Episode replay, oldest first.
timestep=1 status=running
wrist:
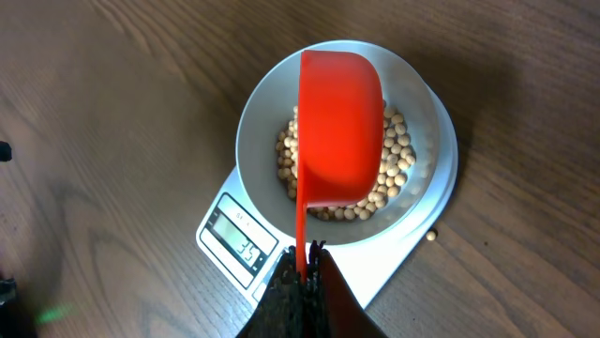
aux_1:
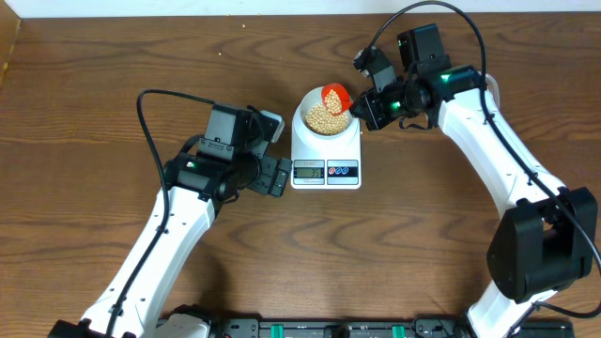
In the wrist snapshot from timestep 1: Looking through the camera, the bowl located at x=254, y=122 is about 200 mm away.
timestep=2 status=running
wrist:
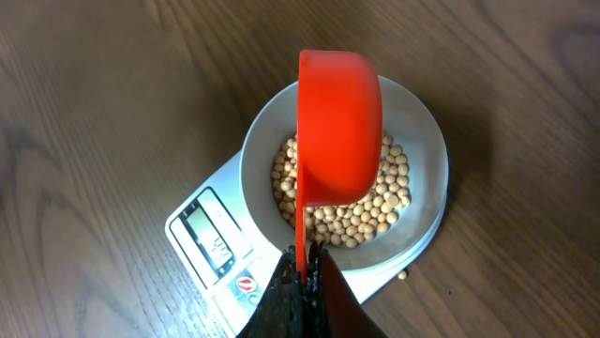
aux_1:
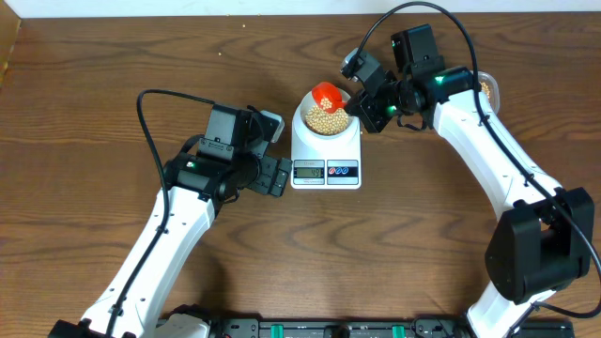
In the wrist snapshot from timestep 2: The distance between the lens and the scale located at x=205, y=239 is 254 mm.
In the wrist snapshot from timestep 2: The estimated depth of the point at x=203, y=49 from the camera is 317 mm.
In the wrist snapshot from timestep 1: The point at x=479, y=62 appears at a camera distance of 224 mm.
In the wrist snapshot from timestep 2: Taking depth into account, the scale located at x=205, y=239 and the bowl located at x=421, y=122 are 188 mm apart.
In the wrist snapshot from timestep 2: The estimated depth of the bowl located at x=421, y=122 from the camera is 174 mm.
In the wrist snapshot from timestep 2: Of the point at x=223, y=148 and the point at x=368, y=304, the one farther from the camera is the point at x=223, y=148.
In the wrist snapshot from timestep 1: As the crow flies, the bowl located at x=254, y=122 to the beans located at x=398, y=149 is 95 mm.
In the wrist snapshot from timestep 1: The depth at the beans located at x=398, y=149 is 193 mm.
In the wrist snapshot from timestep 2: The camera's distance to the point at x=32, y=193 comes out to 327 mm.
